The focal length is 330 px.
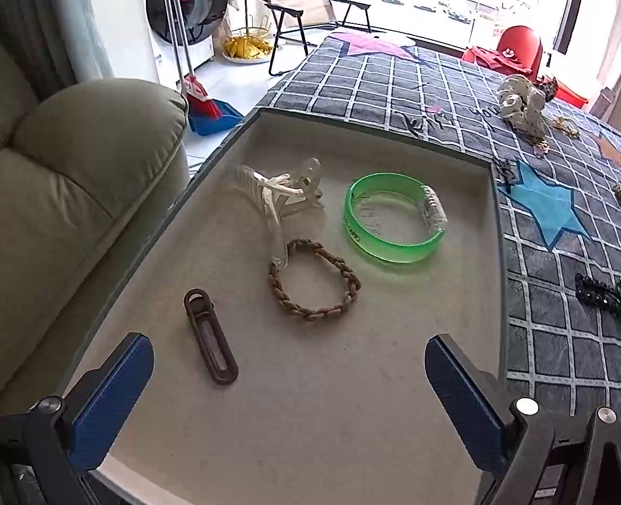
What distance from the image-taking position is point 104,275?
0.440 meters

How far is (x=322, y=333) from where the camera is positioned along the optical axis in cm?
18.5

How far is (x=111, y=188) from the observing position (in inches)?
15.85

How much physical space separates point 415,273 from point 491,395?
5.71 inches

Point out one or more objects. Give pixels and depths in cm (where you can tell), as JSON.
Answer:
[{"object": "braided brown bracelet", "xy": [315, 279]}, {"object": "dark brown hair clip", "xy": [210, 336], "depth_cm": 17.8}, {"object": "green bangle", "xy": [394, 218]}, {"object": "tray", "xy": [391, 133], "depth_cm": 25.7}]

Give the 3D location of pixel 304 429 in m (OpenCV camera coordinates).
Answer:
(-0.002, 0.092, 0.153)

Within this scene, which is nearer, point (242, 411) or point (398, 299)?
point (242, 411)

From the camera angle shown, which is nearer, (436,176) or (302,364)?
(302,364)

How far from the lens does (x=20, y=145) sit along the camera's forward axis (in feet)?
1.609

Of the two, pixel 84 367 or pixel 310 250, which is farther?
pixel 310 250

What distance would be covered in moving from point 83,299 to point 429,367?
1.629 feet

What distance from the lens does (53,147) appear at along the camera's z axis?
41.4cm

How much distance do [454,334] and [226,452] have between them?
0.487 feet

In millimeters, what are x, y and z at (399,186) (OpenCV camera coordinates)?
(71, -52, 250)

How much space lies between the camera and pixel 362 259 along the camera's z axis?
0.712 ft

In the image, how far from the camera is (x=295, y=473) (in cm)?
13.9

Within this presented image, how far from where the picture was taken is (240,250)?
0.216m

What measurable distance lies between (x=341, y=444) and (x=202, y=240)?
0.517 ft
